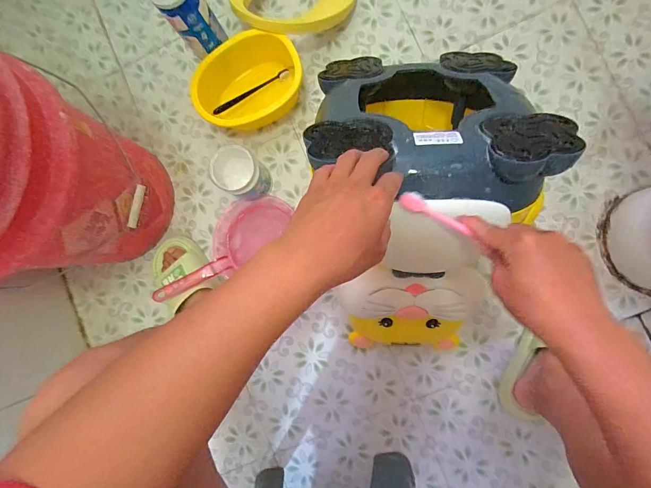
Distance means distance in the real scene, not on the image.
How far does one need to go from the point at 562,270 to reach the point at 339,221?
0.175 meters

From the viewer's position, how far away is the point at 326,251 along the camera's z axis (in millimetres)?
230

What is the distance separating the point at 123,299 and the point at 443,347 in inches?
26.36

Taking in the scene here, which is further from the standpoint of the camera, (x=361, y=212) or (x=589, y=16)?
(x=589, y=16)

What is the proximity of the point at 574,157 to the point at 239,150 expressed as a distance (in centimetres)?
47.2

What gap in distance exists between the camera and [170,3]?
52.5 cm

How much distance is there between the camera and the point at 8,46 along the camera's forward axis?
72.5 centimetres

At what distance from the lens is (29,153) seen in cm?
37.7

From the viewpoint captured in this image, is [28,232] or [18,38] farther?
[18,38]

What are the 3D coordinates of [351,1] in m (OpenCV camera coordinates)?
(0.053, -0.499, 0.693)

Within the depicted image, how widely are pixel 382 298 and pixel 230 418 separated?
430 millimetres

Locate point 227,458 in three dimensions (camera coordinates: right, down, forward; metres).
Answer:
(-0.203, 0.443, 0.694)

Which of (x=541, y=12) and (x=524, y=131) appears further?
(x=541, y=12)

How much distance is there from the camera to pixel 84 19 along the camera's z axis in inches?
29.81

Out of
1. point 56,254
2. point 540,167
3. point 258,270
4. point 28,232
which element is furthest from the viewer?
point 56,254

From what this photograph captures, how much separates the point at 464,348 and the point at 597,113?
51.3 centimetres

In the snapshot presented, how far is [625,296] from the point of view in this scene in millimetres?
619

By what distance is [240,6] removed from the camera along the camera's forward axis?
0.644m

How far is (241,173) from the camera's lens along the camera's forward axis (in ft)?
1.921

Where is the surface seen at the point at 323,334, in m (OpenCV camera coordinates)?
(-0.004, 0.183, 0.680)

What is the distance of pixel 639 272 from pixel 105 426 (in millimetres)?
786

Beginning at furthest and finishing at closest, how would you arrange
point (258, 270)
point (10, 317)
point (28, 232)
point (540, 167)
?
point (10, 317) > point (28, 232) > point (540, 167) > point (258, 270)

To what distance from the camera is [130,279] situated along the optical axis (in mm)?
722
